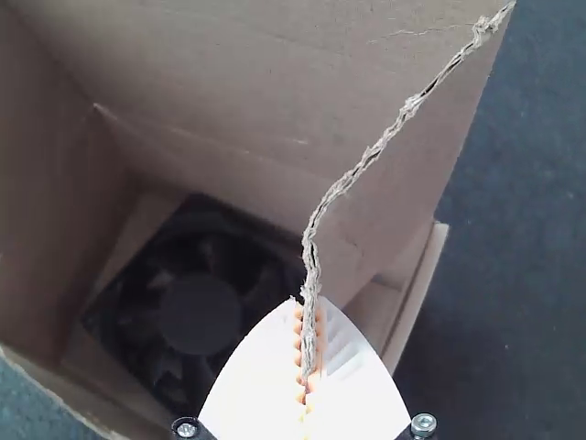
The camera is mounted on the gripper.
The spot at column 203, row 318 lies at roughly 22.4 cm from the camera.
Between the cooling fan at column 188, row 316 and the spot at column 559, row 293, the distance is 20.4 cm.
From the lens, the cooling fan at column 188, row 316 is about 22.5 cm away.
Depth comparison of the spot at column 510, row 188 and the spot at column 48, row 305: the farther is the spot at column 510, row 188.
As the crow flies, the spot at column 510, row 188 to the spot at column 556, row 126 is 6.3 cm.
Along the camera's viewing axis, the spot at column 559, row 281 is 25.7 cm out.
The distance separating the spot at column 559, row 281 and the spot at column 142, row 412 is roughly 24.9 cm.
